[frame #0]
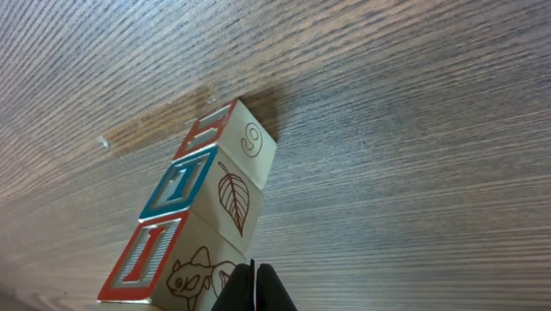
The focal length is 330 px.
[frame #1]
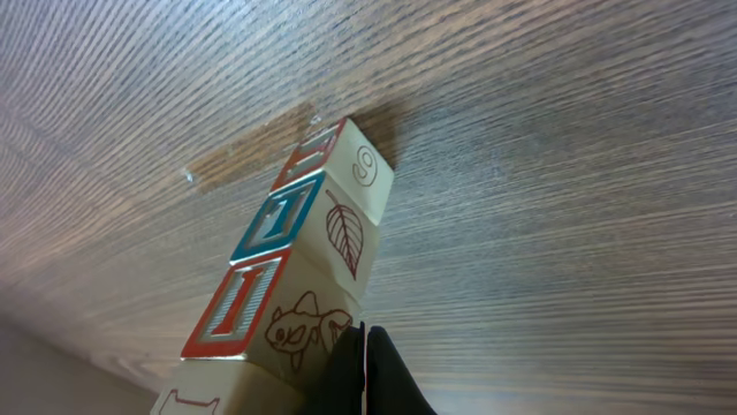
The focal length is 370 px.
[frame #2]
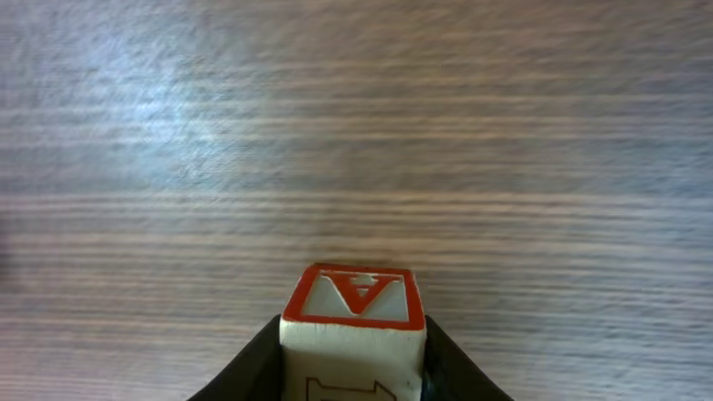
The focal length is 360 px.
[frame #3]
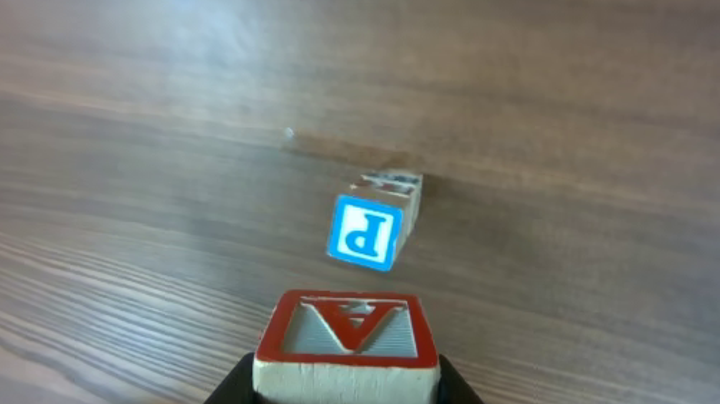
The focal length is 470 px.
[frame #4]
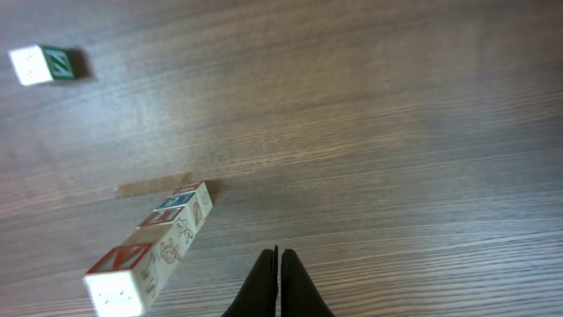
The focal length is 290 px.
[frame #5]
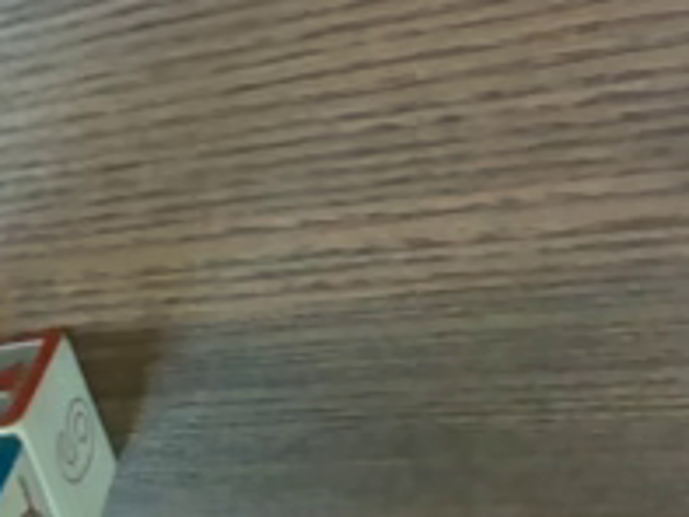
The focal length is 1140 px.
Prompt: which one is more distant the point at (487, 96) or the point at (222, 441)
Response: The point at (222, 441)

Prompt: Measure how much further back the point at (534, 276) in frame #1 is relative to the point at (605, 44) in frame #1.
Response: 7.6 centimetres

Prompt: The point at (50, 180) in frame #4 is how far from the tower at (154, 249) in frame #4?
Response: 21.4 centimetres

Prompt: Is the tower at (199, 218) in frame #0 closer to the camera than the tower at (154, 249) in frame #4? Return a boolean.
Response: True

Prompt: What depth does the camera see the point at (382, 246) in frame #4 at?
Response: 30.9 centimetres

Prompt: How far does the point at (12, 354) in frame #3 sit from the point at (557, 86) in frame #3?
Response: 52.1 centimetres

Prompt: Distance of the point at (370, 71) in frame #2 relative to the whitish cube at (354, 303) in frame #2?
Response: 5.6 centimetres

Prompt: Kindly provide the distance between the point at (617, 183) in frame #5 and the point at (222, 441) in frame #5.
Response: 7.7 centimetres

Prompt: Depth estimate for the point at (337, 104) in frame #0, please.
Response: 13.5 centimetres

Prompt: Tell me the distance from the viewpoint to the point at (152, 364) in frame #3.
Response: 39.4 centimetres

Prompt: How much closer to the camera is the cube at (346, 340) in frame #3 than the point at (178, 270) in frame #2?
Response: 2.5 centimetres

